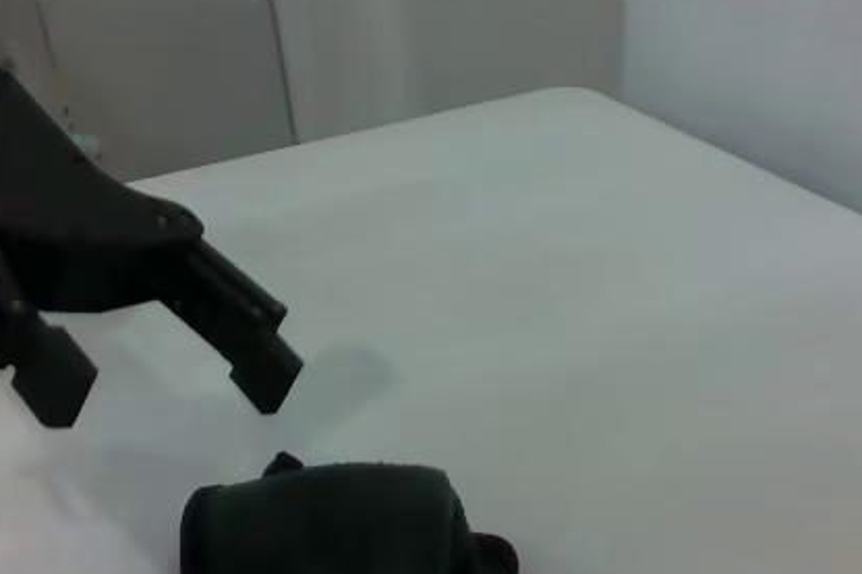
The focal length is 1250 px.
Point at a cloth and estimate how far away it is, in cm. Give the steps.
Location: (311, 564)
Edge pixels: (181, 561), (516, 561)
Apparent size = 516 - 181 = 335 px
Physical size ~ 11.1 cm
Depth = focal length * physical size / apparent size = 1250 * 11.1 / 335 = 41.4 cm
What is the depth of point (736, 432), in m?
0.495
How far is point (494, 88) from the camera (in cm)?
135.4
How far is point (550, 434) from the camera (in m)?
0.501
